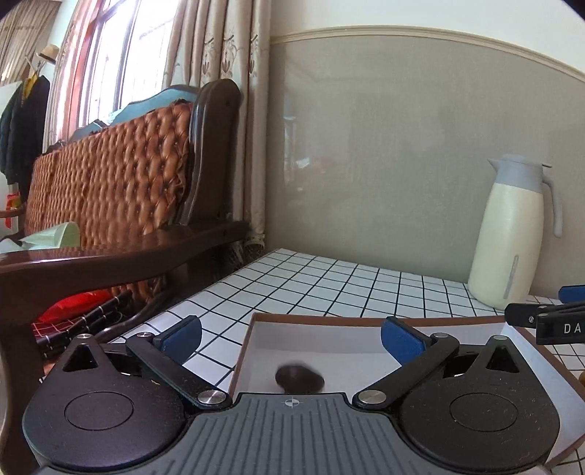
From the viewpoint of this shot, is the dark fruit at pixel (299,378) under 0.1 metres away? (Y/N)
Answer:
N
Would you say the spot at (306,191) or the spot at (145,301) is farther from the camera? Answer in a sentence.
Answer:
Of the spot at (306,191) and the spot at (145,301), the more remote from the camera is the spot at (306,191).
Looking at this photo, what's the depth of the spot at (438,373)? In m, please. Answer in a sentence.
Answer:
Along the camera's viewing axis, the spot at (438,373) is 0.072 metres out.
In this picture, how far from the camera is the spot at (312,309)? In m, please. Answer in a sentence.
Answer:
The camera is separated from the spot at (312,309) by 0.383 metres.
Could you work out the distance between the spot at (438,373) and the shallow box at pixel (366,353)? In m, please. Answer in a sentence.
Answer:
The actual distance between the spot at (438,373) and the shallow box at pixel (366,353) is close to 0.224 metres.
